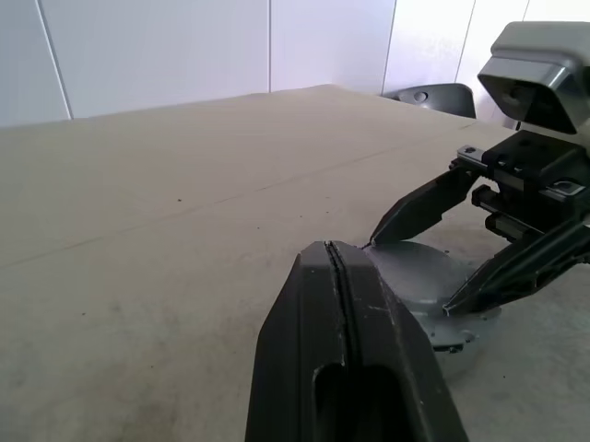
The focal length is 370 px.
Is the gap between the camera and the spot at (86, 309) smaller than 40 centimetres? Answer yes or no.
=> yes
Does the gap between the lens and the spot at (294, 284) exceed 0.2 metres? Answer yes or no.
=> no
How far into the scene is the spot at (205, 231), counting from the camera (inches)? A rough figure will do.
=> 11 inches
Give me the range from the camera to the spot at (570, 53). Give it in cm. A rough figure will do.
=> 13 centimetres
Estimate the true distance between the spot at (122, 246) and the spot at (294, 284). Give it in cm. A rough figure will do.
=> 23 centimetres
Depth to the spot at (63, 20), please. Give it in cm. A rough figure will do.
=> 47 centimetres
